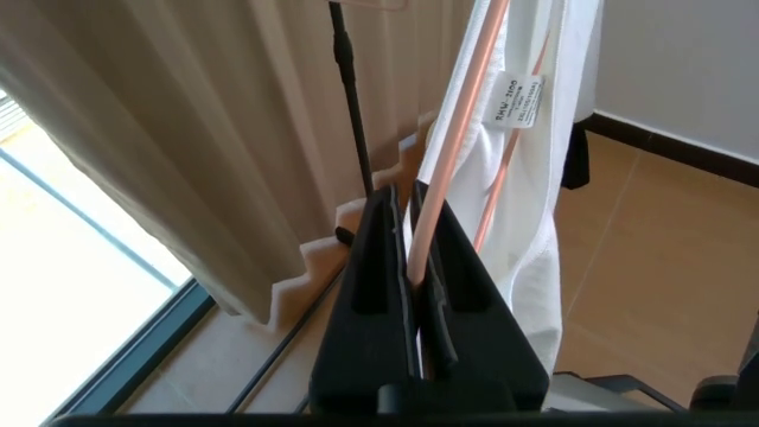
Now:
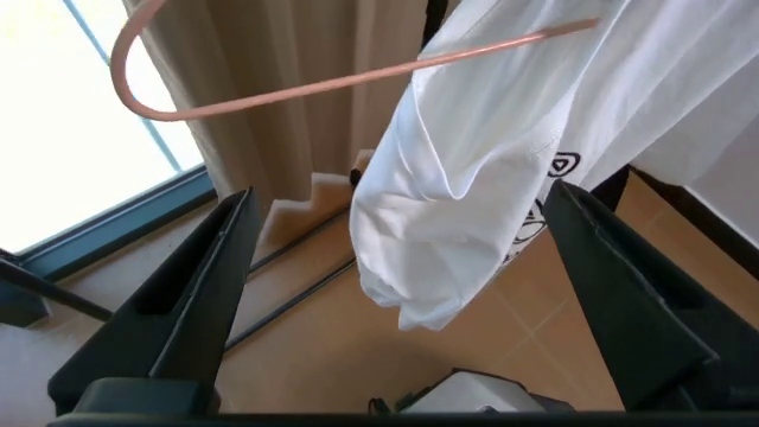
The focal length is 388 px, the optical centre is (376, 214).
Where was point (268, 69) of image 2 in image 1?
[220, 163]
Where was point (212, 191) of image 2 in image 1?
[209, 298]
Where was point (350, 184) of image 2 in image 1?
[339, 242]
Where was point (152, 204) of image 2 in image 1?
[157, 331]
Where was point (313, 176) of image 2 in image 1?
[302, 248]
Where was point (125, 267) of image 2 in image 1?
[147, 403]
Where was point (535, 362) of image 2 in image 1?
[580, 347]
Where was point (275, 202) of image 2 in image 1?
[274, 286]
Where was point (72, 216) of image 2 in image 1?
[82, 371]
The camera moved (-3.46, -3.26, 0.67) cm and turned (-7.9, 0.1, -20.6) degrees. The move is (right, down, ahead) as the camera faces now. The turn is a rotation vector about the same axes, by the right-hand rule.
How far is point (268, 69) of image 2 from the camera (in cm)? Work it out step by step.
Match in image 1: (220, 163)
Lens distortion: small
Corrected for the turn = (220, 163) rotated by (7.9, -0.1, 20.6) degrees = (252, 54)
Shift in x = 252 - 268 = -16 px
Pixels from centre = 252 - 376 = -124 px
Depth = (focal length * move right - pixels from centre * move ahead) / shift = (388 * (-3.46) - (-124) * 0.67) / (-16) = (-1342.48 - (-83.08)) / (-16) = -1259.4 / (-16) = 78.7 cm
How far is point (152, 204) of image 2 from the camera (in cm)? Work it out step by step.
Match in image 1: (157, 331)
Lens distortion: small
Corrected for the turn = (157, 331) rotated by (7.9, -0.1, 20.6) degrees = (143, 194)
Shift in y = 194 - 204 = -10 px
Pixels from centre = 194 - 214 = -20 px
Depth = (focal length * move down - pixels from centre * move ahead) / shift = (388 * (-3.26) - (-20) * 0.67) / (-10) = (-1264.88 - (-13.4)) / (-10) = -1251.48 / (-10) = 125.1 cm
